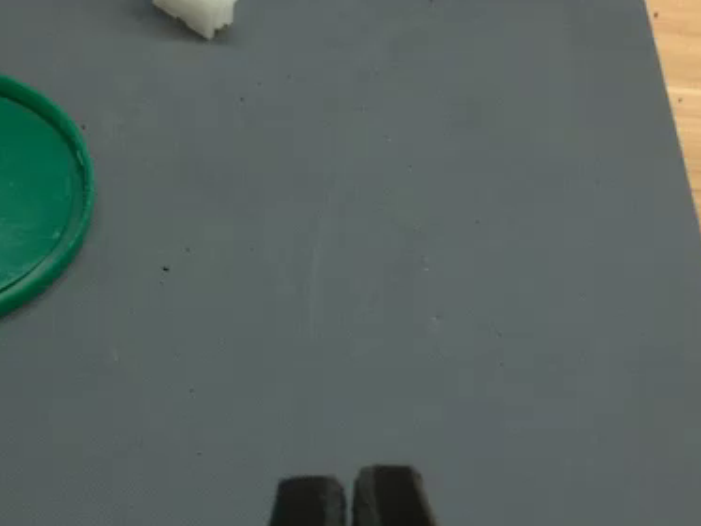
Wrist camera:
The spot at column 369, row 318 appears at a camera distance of 12.1 in.
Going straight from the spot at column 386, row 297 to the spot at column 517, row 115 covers 3.4 in.
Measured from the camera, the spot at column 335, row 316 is 12.0 in away.
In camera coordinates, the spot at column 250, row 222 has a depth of 12.6 in.
